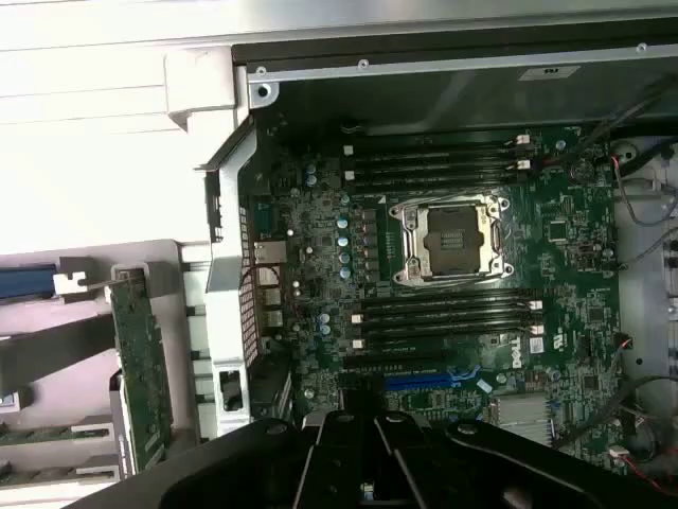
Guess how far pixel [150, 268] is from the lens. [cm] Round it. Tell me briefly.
The depth of pixel [150, 268] is 33 centimetres.

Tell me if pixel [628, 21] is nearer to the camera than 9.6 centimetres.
nope

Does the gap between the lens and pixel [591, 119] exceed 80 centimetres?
nope

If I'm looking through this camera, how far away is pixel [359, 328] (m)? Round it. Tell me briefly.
Relative to the camera, pixel [359, 328] sits at a depth of 0.34 metres.

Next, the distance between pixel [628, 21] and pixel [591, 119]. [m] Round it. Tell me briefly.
The distance separating pixel [628, 21] and pixel [591, 119] is roughly 0.16 metres.

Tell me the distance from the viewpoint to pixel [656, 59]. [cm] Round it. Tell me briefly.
The camera is separated from pixel [656, 59] by 21 centimetres.

